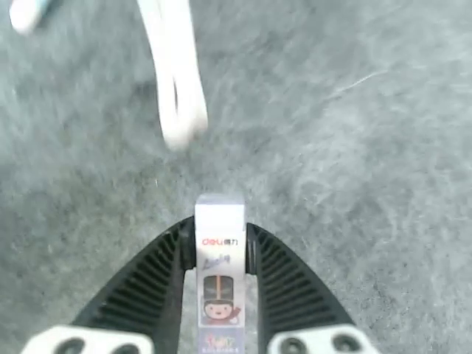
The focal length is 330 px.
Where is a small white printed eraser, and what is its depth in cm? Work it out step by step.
Location: (218, 258)
Endpoints: (196, 273), (245, 273)
Span in pixels = 245 - 196 = 49 px
Physical span ≈ 1.8 cm
Depth = focal length * physical span / span in pixels = 330 * 1.8 / 49 = 12.1 cm
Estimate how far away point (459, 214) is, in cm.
23.2
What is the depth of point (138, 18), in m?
0.192
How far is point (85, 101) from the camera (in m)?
0.193
